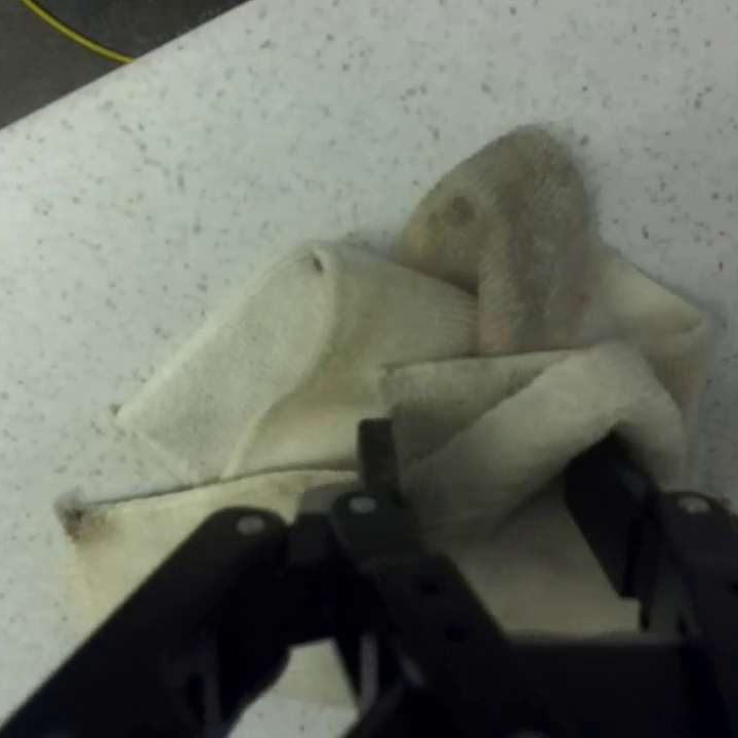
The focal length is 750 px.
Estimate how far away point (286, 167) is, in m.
0.199
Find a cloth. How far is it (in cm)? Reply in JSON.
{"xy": [507, 341], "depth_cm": 18.1}
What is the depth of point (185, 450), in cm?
21.2
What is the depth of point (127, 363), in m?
0.208
